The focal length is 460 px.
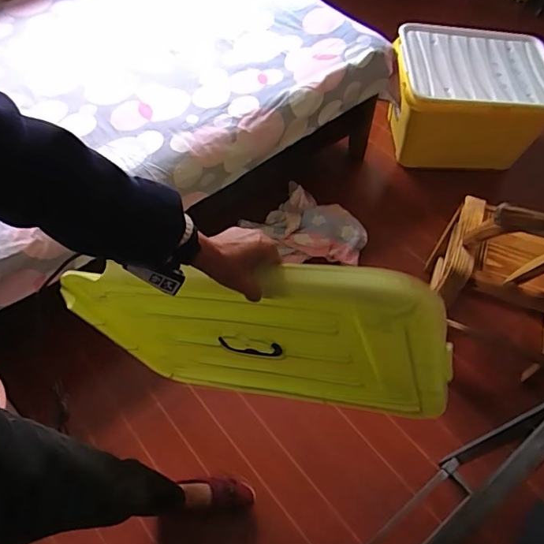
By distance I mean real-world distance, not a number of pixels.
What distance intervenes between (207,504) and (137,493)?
37.0 cm

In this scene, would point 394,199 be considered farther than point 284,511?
Yes

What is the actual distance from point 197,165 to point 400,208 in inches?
29.69

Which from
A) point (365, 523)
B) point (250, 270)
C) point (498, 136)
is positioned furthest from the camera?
point (498, 136)

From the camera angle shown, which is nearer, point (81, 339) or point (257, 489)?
point (257, 489)

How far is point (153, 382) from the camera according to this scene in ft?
4.129

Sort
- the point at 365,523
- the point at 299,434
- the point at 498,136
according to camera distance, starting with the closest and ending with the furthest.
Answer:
the point at 365,523 < the point at 299,434 < the point at 498,136

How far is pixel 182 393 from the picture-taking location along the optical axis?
4.116ft

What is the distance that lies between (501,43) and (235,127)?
0.958 metres

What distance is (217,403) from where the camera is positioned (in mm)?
1251

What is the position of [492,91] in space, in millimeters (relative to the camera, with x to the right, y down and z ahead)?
(680, -558, 1518)

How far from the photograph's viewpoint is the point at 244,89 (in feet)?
4.380

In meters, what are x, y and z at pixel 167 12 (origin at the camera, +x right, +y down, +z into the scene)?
(-0.374, -0.917, 1.689)

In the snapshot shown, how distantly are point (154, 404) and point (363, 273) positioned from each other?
90.2 cm

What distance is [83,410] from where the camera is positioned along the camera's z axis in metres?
1.200

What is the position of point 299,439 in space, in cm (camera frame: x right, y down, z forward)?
(7.3, 44.9, 122.1)

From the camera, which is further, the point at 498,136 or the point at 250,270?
the point at 498,136

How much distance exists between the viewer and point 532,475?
24.76 inches

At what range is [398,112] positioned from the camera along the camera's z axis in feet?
5.155

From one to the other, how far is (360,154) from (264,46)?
46.3cm

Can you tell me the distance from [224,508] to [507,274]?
83.9 cm

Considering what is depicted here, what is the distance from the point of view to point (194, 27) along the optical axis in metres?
1.647

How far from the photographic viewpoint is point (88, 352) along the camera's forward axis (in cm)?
126.7
